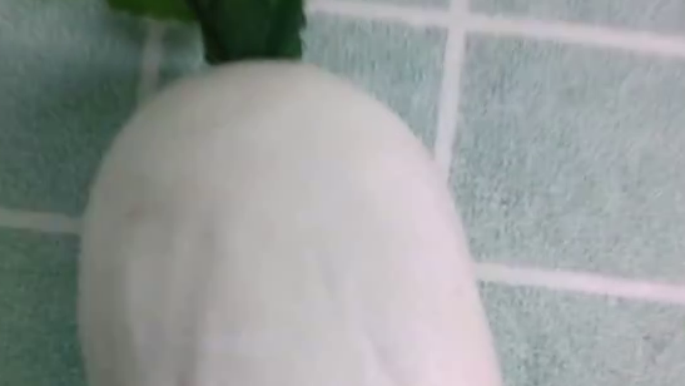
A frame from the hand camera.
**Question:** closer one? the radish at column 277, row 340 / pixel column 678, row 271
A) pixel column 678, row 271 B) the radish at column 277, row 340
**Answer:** B)

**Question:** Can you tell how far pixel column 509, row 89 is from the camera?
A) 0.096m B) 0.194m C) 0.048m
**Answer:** B)

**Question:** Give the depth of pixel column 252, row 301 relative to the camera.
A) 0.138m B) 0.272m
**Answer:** A)

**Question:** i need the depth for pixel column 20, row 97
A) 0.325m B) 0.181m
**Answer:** B)

